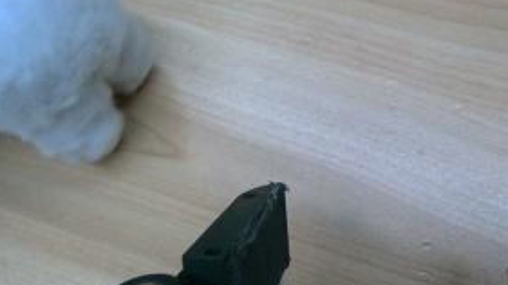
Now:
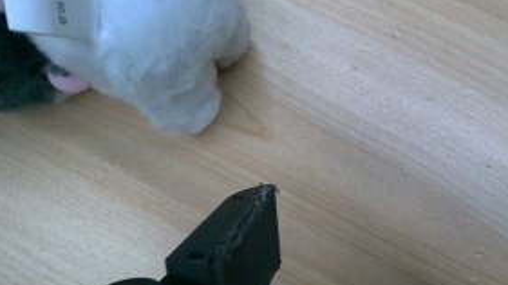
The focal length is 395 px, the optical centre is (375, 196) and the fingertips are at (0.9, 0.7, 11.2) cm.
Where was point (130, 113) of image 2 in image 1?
[19, 150]
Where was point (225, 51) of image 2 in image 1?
[117, 68]
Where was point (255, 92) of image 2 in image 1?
[166, 115]
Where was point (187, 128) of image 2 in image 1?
[84, 155]
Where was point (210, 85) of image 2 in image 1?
[103, 104]
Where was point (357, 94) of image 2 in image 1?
[273, 102]
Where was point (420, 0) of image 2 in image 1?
[327, 7]
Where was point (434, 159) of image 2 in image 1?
[363, 154]
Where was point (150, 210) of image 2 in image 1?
[54, 252]
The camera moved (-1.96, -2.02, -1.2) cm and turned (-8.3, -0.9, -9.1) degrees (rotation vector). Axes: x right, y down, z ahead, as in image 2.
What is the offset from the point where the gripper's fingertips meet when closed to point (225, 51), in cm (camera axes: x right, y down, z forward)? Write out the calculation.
In image 1: (117, 68)
Lens distortion: small
Corrected for the turn = (117, 68) rotated by (8.3, 0.9, 9.1) degrees = (138, -39)
Parallax in y = -39 - 51 = -90 px
Pixels from centre = -39 - 196 = -235 px
Depth = (focal length × move down - pixels from centre × move ahead) / parallax = (395 × (-2.02) - (-235) × (-1.2)) / (-90) = (-797.9 - 282) / (-90) = -1079.9 / (-90) = 12.0 cm
Right of the camera = (x - centre x) × depth / focal length = (225 - 375) × 12.0 / 395 = -4.6 cm
Down from the camera = (y - centre y) × depth / focal length = (51 - 196) × 12.0 / 395 = -4.4 cm
Offset = (right, down, depth) - fingertips = (-4.6, -4.4, 12.0) - (0.9, 0.7, 11.2) = (-5.5, -5.1, 0.8) cm
Between the fingers? no
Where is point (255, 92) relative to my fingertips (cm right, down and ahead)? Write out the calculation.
In image 1: (166, 115)
Lens distortion: small
Corrected for the turn = (166, 115) rotated by (8.3, 0.9, 9.1) degrees = (185, 21)
Parallax in y = 21 - 92 = -71 px
Pixels from centre = 21 - 196 = -175 px
Depth = (focal length × move down - pixels from centre × move ahead) / parallax = (395 × (-2.02) - (-175) × (-1.2)) / (-71) = (-797.9 - 210) / (-71) = -1007.9 / (-71) = 14.2 cm
Right of the camera = (x - centre x) × depth / focal length = (255 - 375) × 14.2 / 395 = -4.3 cm
Down from the camera = (y - centre y) × depth / focal length = (92 - 196) × 14.2 / 395 = -3.7 cm
Offset = (right, down, depth) - fingertips = (-4.3, -3.7, 14.2) - (0.9, 0.7, 11.2) = (-5.2, -4.4, 3.0) cm
Between the fingers? no
